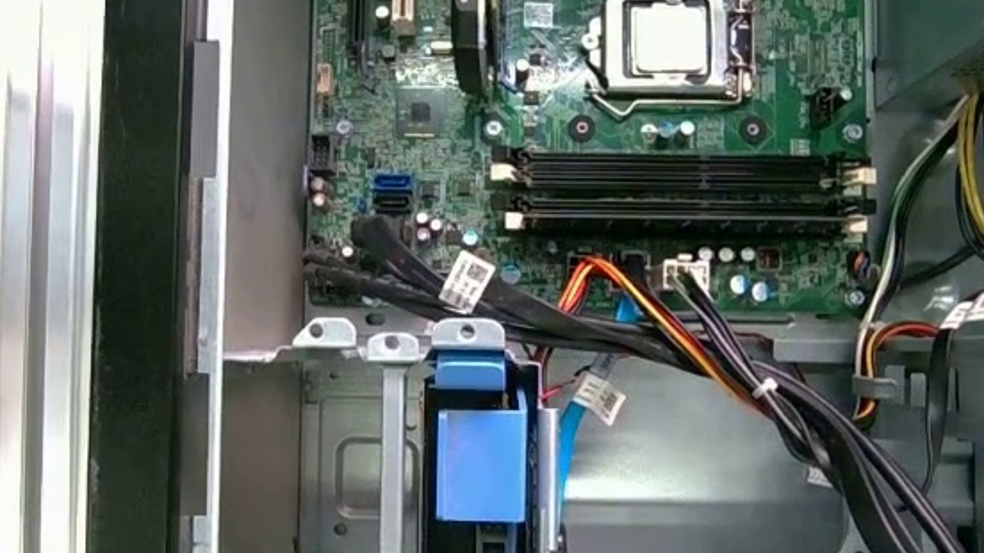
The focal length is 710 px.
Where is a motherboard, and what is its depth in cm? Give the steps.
Position in the image: (565, 74)
Edges: (312, 100), (865, 100)
Apparent size = 865 - 312 = 553 px
True size: about 24.3 cm
Depth = focal length * true size / apparent size = 710 * 24.3 / 553 = 31.2 cm
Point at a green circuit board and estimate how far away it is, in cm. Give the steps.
Position in the image: (391, 115)
Edges: (314, 100), (863, 100)
Apparent size = 863 - 314 = 549 px
True size: about 24.1 cm
Depth = focal length * true size / apparent size = 710 * 24.1 / 549 = 31.2 cm
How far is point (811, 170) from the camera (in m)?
0.30
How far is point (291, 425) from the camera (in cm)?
30.3
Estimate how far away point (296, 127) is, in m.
0.29
